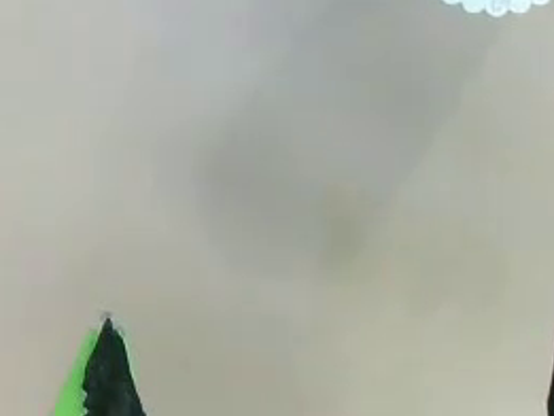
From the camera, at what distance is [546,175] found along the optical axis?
0.369 m

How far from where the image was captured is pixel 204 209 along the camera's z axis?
38.1 centimetres

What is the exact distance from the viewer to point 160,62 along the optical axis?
363 millimetres

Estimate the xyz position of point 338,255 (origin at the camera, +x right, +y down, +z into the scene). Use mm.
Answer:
(31, 24, 384)

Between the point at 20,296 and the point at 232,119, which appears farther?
the point at 20,296

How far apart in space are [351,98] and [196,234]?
10.2 centimetres

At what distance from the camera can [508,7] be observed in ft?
1.136

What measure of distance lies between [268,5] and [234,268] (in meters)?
0.132

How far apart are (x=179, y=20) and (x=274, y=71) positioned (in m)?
0.052

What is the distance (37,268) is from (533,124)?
0.265 metres

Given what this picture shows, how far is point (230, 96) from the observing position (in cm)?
36.6

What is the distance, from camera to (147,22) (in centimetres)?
35.8

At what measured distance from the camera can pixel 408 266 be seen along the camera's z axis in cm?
38.4

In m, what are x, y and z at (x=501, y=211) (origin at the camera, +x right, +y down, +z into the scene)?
(0.112, 0.003, 0.374)

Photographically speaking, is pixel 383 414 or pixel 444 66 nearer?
pixel 444 66

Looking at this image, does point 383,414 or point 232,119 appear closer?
point 232,119

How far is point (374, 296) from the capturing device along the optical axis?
0.389 metres

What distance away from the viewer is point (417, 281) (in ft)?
1.266

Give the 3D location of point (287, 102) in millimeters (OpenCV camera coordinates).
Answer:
(5, -50, 365)

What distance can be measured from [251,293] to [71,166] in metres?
0.111

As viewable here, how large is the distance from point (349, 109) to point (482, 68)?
68 millimetres
